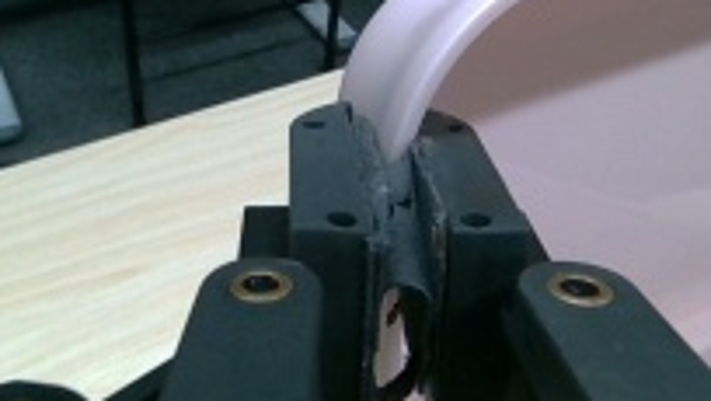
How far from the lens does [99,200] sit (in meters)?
0.450

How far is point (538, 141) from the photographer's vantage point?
0.549ft

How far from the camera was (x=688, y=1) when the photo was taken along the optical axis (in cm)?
17.0

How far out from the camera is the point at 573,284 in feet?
0.255

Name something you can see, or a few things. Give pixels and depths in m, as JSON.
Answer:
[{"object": "lid", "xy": [695, 102], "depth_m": 0.189}]

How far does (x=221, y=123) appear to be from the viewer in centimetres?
51.2

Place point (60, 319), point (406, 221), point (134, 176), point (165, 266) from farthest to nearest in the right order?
point (134, 176) → point (165, 266) → point (60, 319) → point (406, 221)

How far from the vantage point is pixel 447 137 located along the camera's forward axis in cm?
10.4

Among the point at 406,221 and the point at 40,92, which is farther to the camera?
the point at 40,92

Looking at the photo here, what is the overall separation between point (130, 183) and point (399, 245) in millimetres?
401

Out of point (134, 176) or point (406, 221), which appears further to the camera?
point (134, 176)

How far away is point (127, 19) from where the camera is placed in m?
1.273

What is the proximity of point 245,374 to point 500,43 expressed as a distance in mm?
98

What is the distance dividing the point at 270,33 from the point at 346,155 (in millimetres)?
1695

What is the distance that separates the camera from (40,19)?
1.679 m

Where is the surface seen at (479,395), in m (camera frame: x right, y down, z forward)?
(0.013, 0.021, 0.085)

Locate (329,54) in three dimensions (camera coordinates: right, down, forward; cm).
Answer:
(-5.7, -31.5, 160.6)

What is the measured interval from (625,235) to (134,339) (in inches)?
10.46
